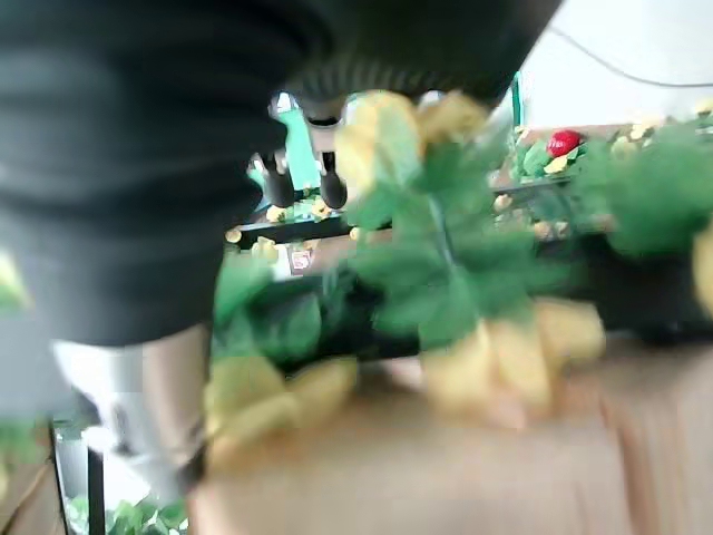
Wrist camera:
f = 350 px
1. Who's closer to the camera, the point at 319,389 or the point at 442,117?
the point at 319,389
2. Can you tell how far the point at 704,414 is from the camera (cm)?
approx. 9.5 centimeters
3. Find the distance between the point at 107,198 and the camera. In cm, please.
approx. 5.0 centimeters
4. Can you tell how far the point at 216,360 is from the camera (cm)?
approx. 11.5 centimeters
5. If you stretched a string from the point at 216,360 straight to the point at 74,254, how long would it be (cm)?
approx. 6.7 centimeters
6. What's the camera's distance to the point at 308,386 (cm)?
approx. 10.9 centimeters
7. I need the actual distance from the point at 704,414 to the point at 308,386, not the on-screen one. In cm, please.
approx. 11.1 centimeters
